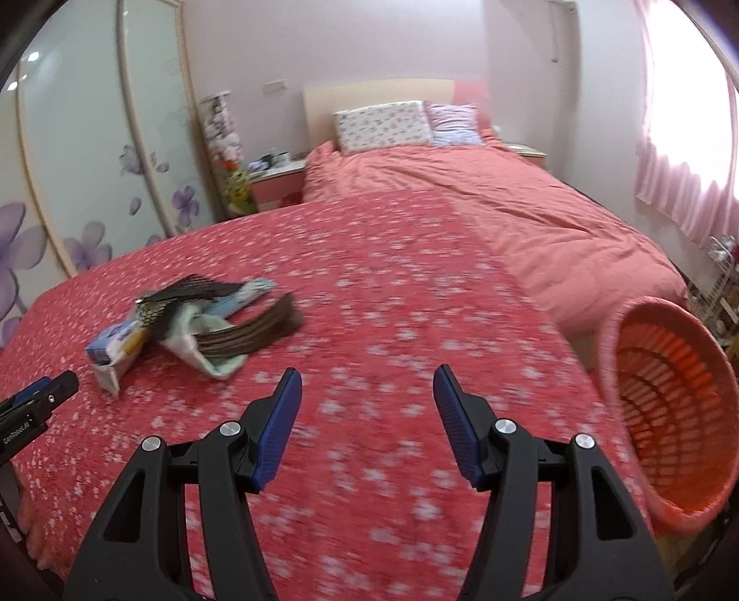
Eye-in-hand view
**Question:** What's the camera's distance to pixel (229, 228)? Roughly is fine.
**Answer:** about 41 cm

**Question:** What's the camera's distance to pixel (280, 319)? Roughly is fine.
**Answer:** about 21 cm

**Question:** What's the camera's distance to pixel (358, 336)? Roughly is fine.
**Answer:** about 21 cm

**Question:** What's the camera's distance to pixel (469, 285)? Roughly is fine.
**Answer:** about 24 cm

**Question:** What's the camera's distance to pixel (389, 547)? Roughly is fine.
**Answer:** about 10 cm

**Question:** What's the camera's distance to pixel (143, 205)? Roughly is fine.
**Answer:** about 106 cm

